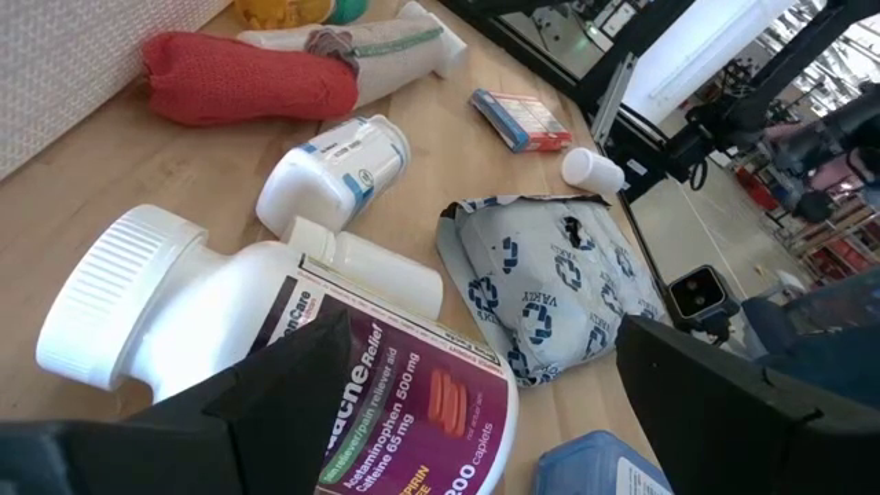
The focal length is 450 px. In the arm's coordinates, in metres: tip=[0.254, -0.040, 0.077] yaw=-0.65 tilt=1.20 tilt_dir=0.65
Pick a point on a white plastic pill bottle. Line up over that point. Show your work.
White plastic pill bottle: pixel (337, 171)
Spot straight below the gripper: (407, 388)
Gap right in the picture ≈ -0.031 m
Gap up in the picture ≈ 0.112 m
Picture right, in the arm's axes = (cos(yaw), sin(yaw)) = (cos(-0.65), sin(-0.65)) = (0.796, -0.605)
Picture up, in the arm's axes = (-sin(yaw), cos(yaw)) = (0.605, 0.796)
Move = gap right × picture right + gap up × picture up = -0.031 × (0.796, -0.605) + 0.112 × (0.605, 0.796) = (0.043, 0.108) m
Goal = tip + move = (0.254, -0.040) + (0.043, 0.108) = (0.297, 0.068) m
Length of the move = √(0.043² + 0.108²) = 0.116 m
Already lined up (within 0.02 m)? 0.116 ≥ 0.02, so no
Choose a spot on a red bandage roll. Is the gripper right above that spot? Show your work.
Red bandage roll: pixel (224, 81)
Spot straight below the gripper: (407, 388)
Gap right in the picture ≈ -0.095 m
Gap up in the picture ≈ 0.154 m
Picture right, in the arm's axes = (cos(yaw), sin(yaw)) = (cos(-0.65), sin(-0.65)) = (0.796, -0.605)
Picture up, in the arm's axes = (-sin(yaw), cos(yaw)) = (0.605, 0.796)
Move = gap right × picture right + gap up × picture up = -0.095 × (0.796, -0.605) + 0.154 × (0.605, 0.796) = (0.018, 0.180) m
Goal = tip + move = (0.254, -0.040) + (0.018, 0.180) = (0.272, 0.140) m
Length of the move = √(0.018² + 0.180²) = 0.181 m
Lined up (within 0.02 m)? 0.181 ≥ 0.02, so no
